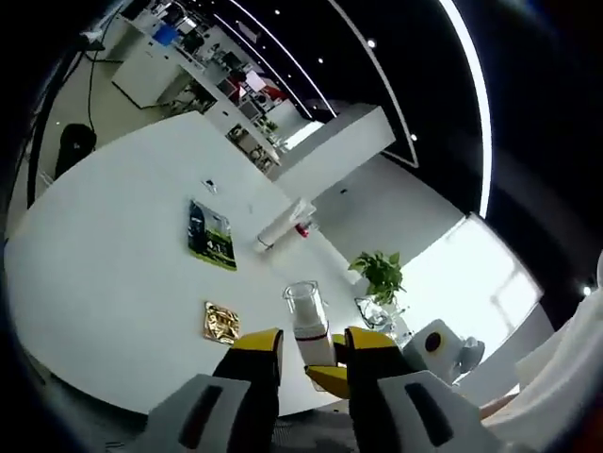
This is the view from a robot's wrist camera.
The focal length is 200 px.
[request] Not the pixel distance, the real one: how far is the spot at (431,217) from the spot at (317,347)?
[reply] Approx. 3.13 m
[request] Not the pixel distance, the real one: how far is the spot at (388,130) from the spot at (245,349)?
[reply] Approx. 3.42 m
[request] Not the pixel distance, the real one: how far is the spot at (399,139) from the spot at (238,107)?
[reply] Approx. 3.09 m
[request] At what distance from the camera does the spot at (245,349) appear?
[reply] Approx. 0.08 m
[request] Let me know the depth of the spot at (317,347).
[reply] Approx. 0.15 m
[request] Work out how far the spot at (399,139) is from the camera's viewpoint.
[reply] Approx. 3.04 m
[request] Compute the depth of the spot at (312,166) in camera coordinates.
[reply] Approx. 2.83 m
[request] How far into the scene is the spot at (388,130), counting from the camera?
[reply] Approx. 2.70 m
